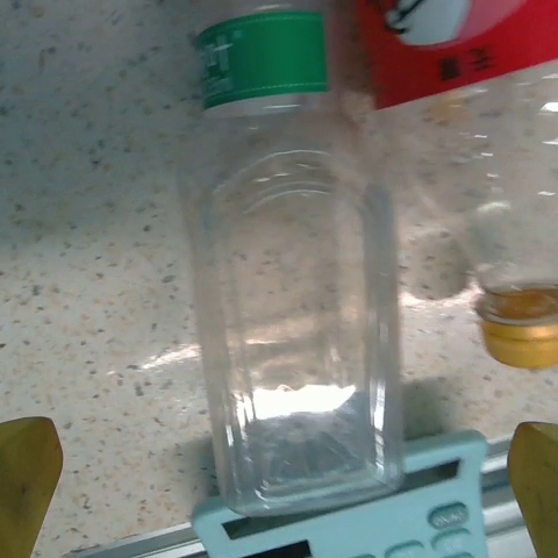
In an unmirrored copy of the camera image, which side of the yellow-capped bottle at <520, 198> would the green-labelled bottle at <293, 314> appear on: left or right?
left

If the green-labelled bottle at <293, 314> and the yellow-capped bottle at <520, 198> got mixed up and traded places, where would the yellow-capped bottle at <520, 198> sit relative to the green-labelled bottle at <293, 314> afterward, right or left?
left

